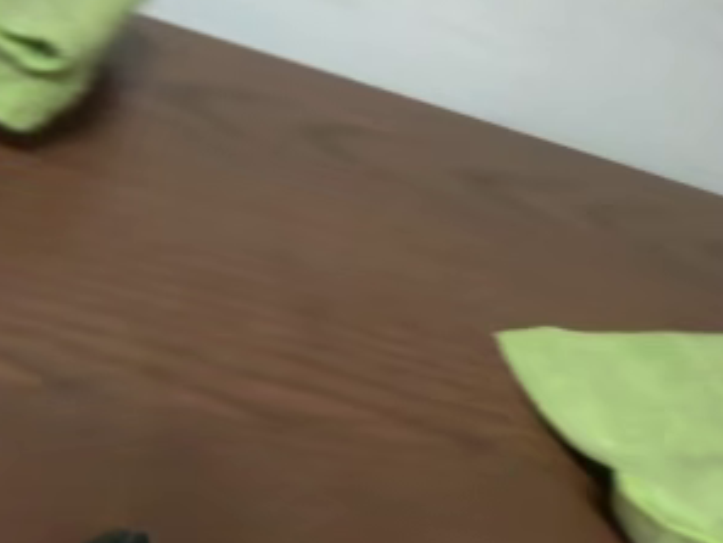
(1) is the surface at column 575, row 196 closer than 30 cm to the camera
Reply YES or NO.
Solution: NO.
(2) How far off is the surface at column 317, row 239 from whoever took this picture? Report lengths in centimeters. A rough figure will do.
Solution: 43
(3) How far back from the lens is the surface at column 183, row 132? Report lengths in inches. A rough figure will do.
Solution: 19
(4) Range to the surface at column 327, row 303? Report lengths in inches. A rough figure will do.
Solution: 15
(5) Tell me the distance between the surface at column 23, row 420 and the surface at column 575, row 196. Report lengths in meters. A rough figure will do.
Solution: 0.41
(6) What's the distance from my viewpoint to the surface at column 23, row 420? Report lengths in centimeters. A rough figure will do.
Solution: 30
